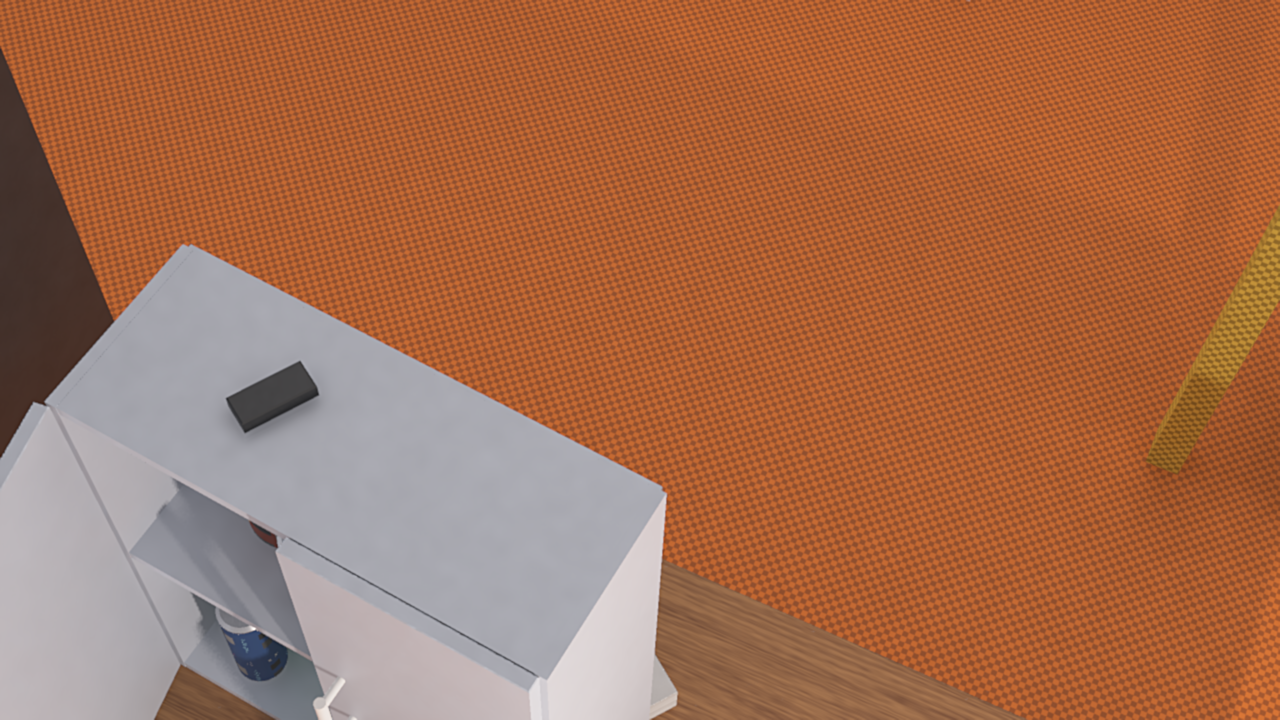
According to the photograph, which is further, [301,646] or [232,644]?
[232,644]

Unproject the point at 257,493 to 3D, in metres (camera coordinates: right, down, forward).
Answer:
(-0.297, 0.104, 1.386)

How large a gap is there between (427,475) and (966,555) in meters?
1.664

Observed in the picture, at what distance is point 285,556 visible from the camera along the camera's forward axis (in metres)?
1.359

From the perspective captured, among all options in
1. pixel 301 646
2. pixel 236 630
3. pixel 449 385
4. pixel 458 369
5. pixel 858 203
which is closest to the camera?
pixel 449 385

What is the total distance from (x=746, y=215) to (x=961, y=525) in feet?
2.320

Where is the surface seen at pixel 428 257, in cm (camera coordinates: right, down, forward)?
(-37.7, -18.3, 317.9)

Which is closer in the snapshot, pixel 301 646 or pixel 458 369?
pixel 301 646

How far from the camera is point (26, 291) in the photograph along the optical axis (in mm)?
1941

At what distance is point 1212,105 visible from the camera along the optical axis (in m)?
3.408

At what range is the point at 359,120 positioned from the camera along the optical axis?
3341 mm

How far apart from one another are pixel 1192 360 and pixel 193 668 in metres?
1.913

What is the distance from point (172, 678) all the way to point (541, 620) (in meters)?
0.687

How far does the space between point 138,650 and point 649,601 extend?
552 millimetres

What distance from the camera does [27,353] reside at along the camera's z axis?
199.2 cm

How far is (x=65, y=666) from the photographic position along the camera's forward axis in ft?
5.224

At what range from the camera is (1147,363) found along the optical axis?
3096mm

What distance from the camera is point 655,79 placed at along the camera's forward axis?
11.190ft

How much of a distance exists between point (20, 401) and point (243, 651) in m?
0.451

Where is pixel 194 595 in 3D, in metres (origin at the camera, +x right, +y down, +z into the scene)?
(-0.454, 0.240, 1.819)

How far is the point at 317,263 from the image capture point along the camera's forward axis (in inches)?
124.68

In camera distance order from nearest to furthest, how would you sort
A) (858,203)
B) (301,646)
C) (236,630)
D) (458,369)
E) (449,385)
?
(449,385) < (301,646) < (236,630) < (458,369) < (858,203)
